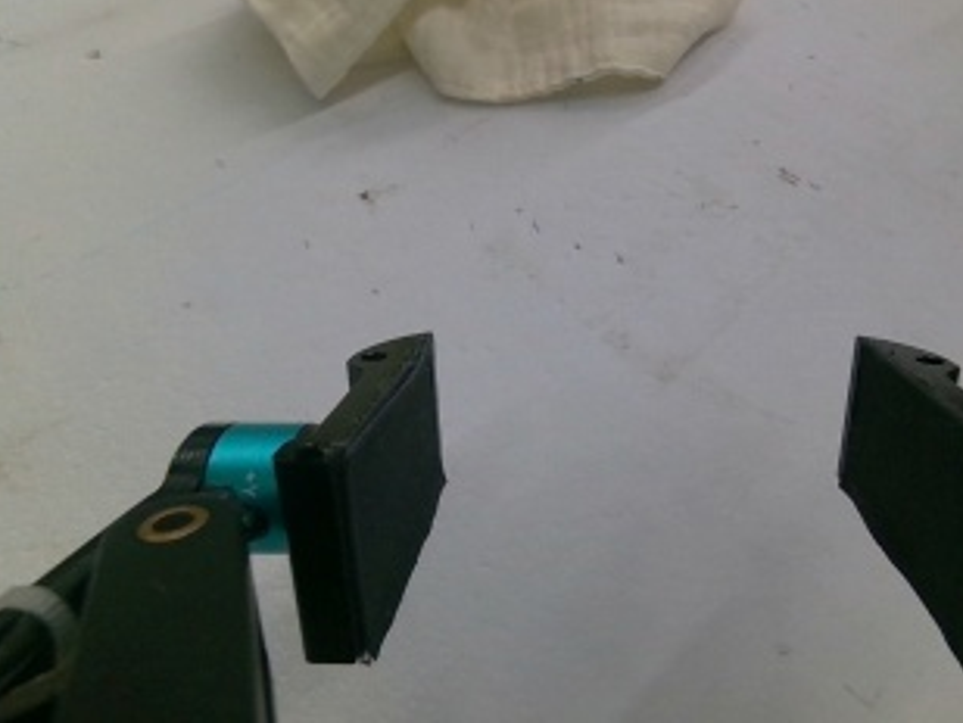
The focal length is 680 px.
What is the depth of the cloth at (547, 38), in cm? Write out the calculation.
Physical size ~ 16.0 cm
Edge pixels: (278, 38), (699, 38)
Size in pixels = 699 - 278 = 421 px
Distance from the camera = focal length * physical size / size in pixels = 680 * 16.0 / 421 = 25.8 cm
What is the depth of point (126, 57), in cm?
27.7
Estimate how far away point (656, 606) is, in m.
0.149
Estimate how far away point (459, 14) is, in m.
0.265
